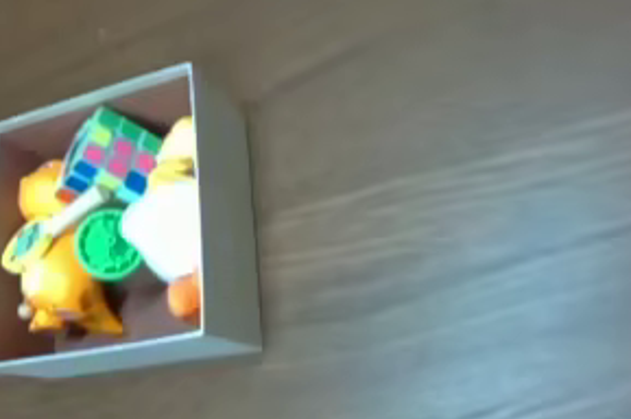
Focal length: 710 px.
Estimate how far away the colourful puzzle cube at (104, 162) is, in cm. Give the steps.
Actual size ≈ 6.0 cm
Edges: (70, 148), (144, 179)
Size in the image = √((144 − 70)² + (179 − 148)²) = 80 px
Distance = focal length × actual size / size in the image = 710 × 6.0 / 80 = 53.2 cm
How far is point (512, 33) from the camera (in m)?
0.500
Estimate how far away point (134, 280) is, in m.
0.569
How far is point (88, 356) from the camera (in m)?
0.483
